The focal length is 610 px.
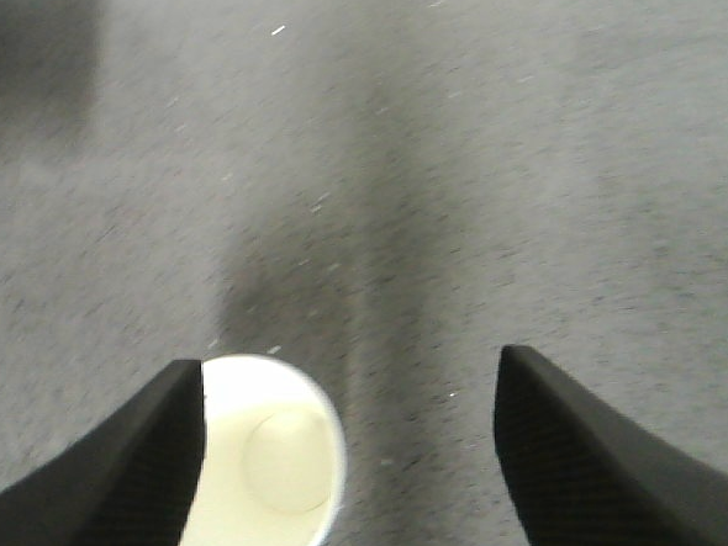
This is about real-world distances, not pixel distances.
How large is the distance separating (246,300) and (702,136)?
32.8 centimetres

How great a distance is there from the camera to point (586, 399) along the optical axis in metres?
0.098

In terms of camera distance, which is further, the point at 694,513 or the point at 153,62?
the point at 153,62

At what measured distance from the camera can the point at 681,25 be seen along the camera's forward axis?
0.447m

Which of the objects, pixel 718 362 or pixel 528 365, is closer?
pixel 528 365

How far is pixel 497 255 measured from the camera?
404 mm

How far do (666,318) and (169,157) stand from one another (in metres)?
0.354

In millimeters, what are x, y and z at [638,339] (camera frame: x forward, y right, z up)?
(381, 167, -40)

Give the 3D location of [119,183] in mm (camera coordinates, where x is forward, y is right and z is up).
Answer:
(443, -180, 66)

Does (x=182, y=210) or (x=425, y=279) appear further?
(x=182, y=210)

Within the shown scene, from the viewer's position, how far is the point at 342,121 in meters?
0.444

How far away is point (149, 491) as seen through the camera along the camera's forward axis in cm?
8.9

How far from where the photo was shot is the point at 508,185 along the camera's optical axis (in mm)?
419

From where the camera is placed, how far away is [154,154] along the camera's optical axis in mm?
448

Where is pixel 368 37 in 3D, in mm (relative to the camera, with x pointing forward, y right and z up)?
(466, 3, 183)

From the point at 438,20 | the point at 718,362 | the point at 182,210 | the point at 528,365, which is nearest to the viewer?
the point at 528,365

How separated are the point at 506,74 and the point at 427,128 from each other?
0.073 metres

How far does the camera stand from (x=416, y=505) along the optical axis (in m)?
0.362

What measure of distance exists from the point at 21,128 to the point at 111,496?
0.476 meters

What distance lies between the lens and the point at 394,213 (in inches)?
16.47

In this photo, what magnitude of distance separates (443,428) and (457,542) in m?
0.061

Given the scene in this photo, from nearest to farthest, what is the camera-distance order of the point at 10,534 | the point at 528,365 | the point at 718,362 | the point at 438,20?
the point at 10,534 < the point at 528,365 < the point at 718,362 < the point at 438,20

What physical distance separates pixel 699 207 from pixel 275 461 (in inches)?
12.31
